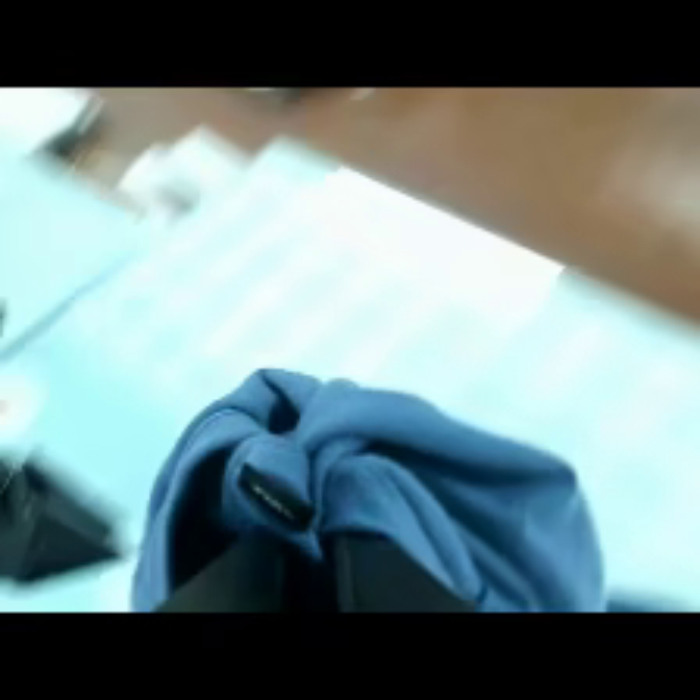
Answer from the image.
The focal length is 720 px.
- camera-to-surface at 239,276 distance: 78 centimetres.
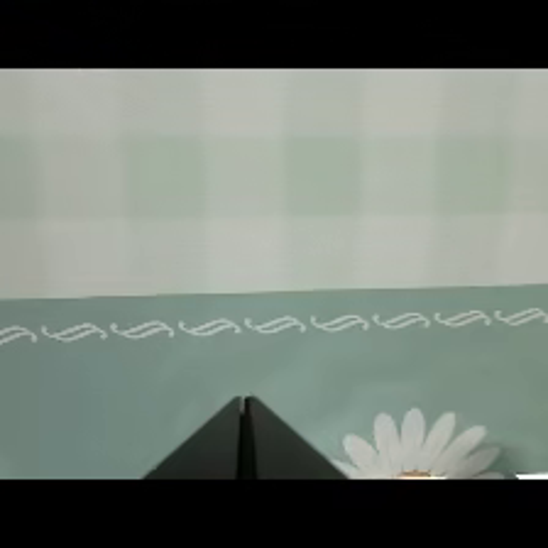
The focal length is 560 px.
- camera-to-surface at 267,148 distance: 32 centimetres.
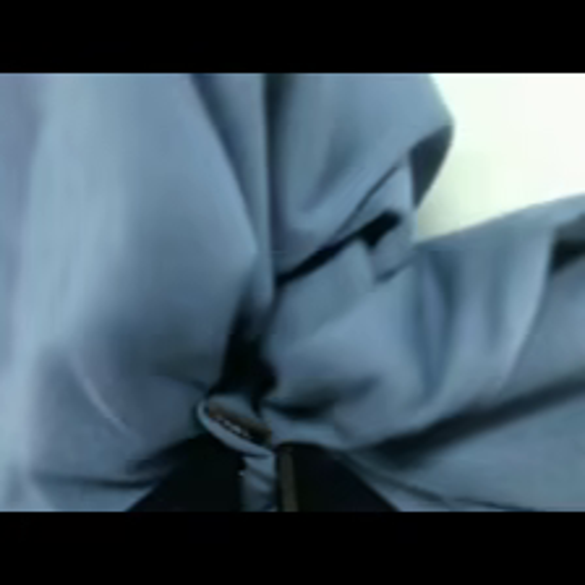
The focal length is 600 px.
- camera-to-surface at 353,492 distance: 14 centimetres.
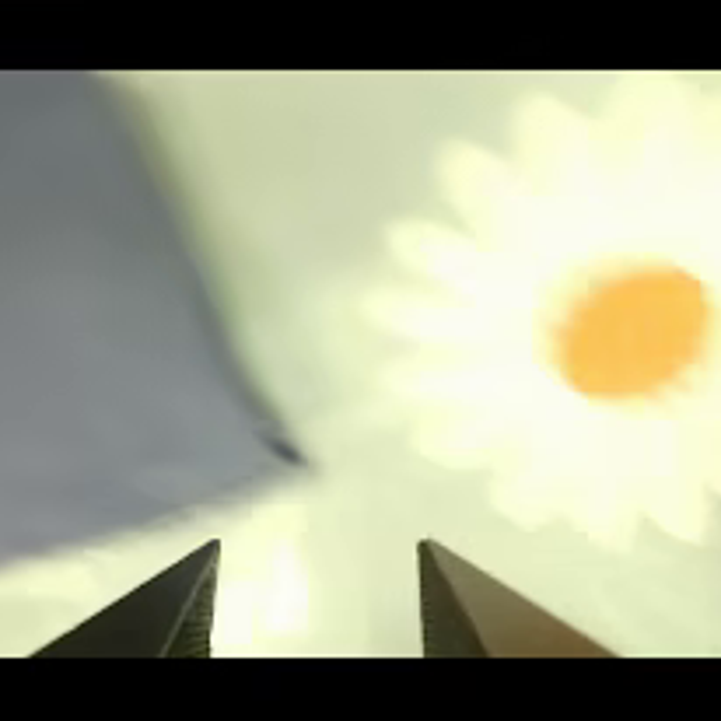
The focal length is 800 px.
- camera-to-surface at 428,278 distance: 24 centimetres.
